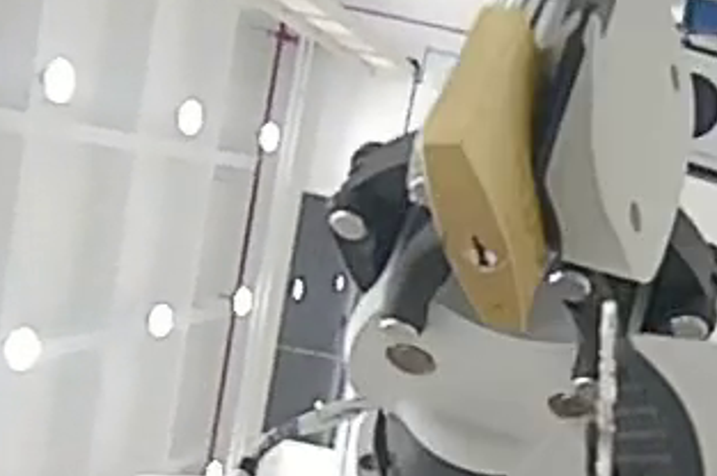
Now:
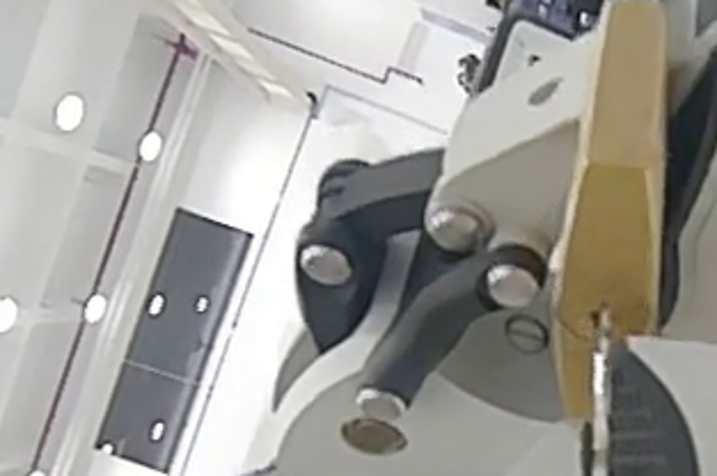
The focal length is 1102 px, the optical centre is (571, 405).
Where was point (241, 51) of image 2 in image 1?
[340, 29]
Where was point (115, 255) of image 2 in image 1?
[253, 247]
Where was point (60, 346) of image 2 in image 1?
[217, 341]
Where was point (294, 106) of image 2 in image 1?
[398, 75]
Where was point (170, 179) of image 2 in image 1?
[292, 165]
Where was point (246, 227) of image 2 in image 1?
hidden
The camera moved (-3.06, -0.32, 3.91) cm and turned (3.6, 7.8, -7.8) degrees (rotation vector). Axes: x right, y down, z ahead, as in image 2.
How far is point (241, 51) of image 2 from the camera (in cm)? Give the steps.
Same point in image 1: (340, 29)
Lens distortion: too large to triangulate
Depth ≈ 641.0 cm
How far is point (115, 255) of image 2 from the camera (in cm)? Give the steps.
Same point in image 1: (253, 247)
Lens distortion: too large to triangulate
Depth ≈ 654.2 cm
